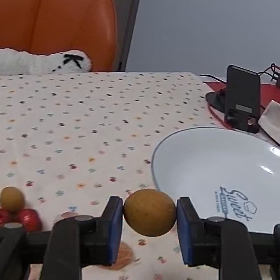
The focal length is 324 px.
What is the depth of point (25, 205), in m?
0.277
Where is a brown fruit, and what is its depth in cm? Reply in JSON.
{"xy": [149, 213], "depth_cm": 14.3}
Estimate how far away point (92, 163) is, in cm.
35.3
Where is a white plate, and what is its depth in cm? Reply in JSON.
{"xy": [241, 159], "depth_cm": 39.2}
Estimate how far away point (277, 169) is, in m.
0.381
